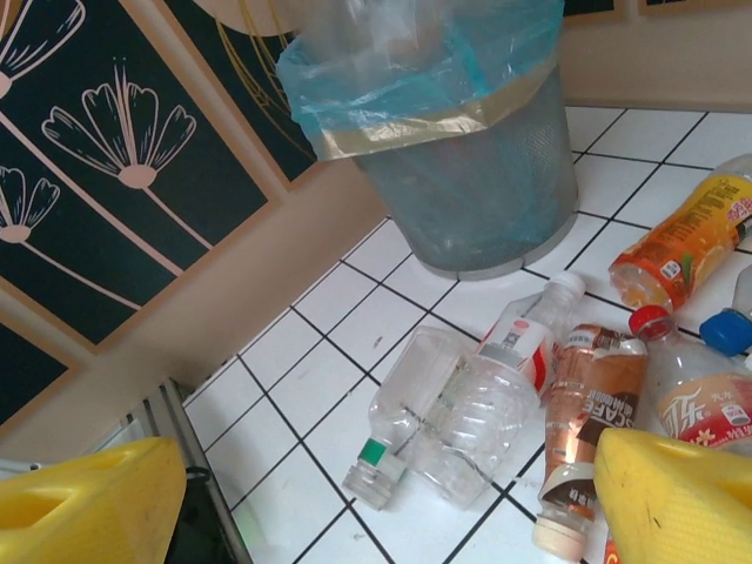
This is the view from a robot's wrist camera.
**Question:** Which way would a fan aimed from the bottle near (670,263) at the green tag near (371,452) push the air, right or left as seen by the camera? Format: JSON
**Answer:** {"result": "left"}

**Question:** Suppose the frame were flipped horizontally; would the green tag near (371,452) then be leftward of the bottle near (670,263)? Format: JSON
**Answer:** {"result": "no"}

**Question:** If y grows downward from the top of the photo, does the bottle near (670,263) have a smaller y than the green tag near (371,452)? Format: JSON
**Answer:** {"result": "yes"}

